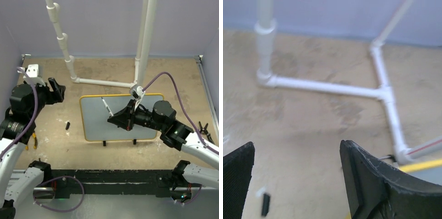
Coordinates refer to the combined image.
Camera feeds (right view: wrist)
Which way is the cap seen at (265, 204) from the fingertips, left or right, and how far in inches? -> 3.3 inches to the left
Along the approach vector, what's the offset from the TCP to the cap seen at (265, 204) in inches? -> 1.6 inches
